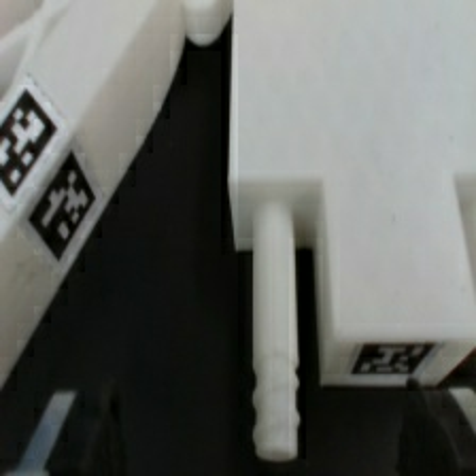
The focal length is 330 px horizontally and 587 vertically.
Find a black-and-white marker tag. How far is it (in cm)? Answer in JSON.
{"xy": [383, 360], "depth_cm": 10.7}
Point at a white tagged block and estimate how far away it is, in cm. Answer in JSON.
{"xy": [355, 117], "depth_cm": 11.5}
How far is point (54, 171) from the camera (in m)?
0.122
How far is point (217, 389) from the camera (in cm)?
12.3
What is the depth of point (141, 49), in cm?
14.2
